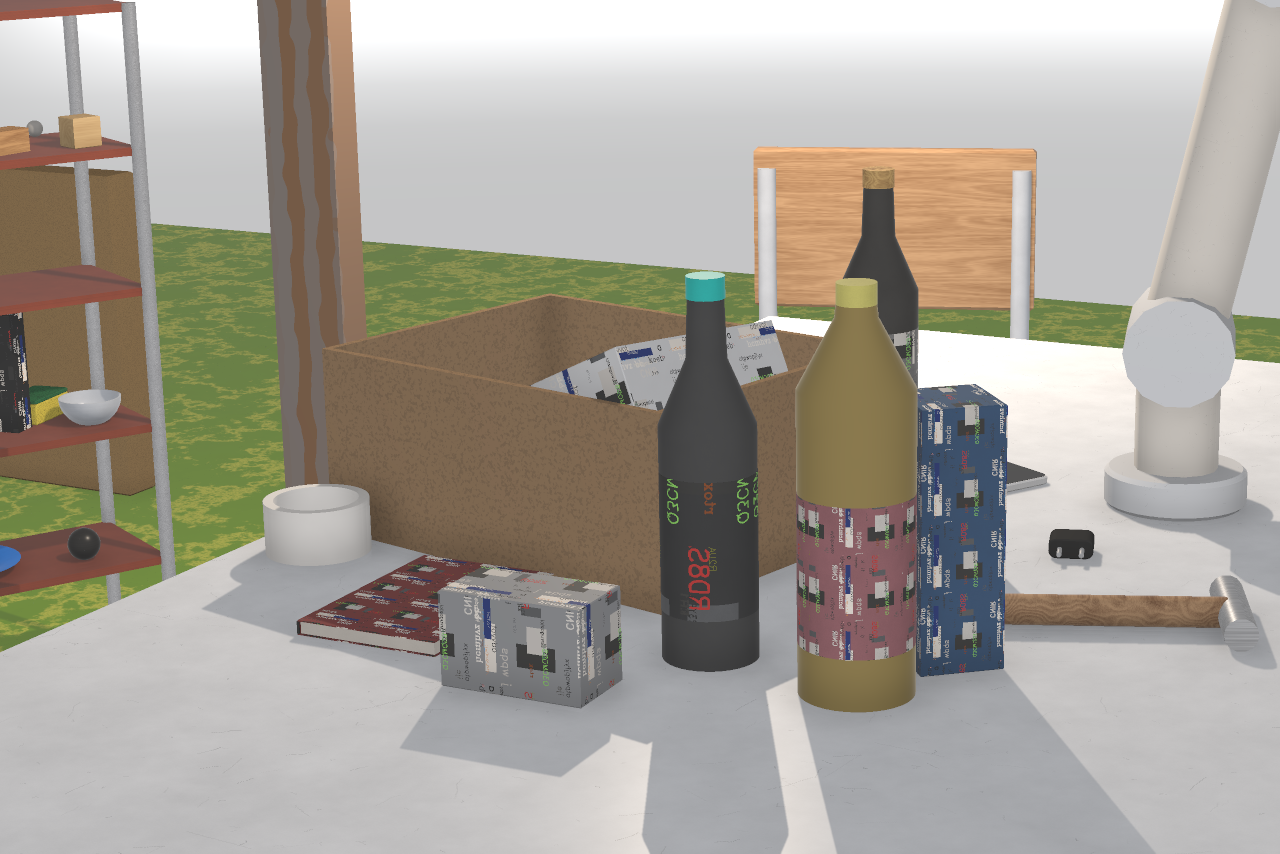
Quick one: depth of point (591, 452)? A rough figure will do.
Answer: It's roughly 2.1 m from the lens.
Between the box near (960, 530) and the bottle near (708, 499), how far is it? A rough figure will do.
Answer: Just about 0.2 m.
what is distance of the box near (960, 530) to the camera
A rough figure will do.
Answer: 1.9 m from the camera.
